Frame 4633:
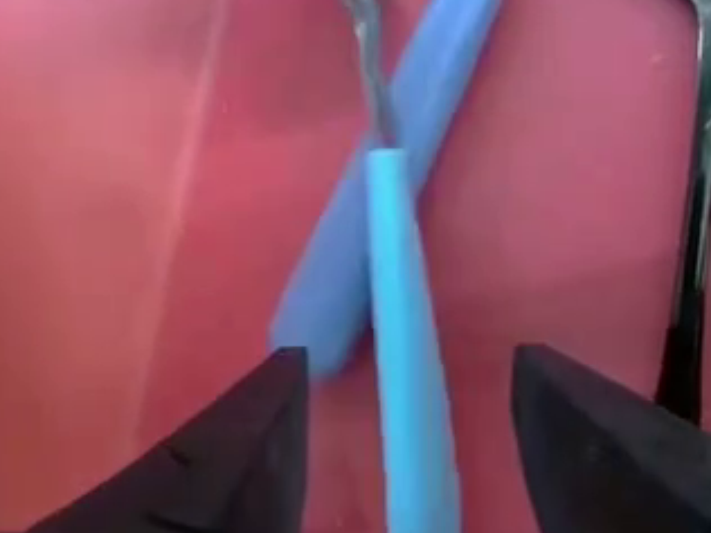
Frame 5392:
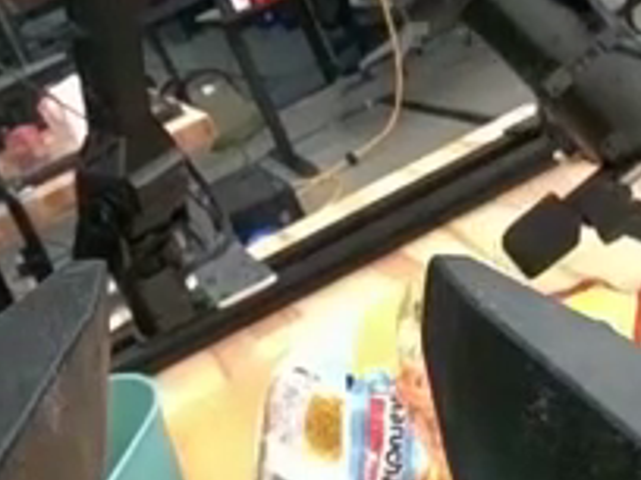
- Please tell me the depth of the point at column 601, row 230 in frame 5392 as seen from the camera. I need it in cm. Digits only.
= 53.9
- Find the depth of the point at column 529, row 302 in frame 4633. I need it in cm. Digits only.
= 14.7
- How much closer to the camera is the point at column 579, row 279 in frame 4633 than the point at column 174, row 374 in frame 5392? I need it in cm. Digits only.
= 62.0
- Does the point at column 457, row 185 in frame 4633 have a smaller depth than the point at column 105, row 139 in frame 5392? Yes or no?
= yes
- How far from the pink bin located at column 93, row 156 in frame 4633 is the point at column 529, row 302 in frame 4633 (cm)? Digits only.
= 11.3
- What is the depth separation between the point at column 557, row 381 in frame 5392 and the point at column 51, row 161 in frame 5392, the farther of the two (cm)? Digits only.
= 184.7
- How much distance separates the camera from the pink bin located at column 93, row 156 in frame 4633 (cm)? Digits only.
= 18.5
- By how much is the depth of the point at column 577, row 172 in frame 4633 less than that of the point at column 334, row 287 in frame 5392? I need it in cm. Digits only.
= 65.8
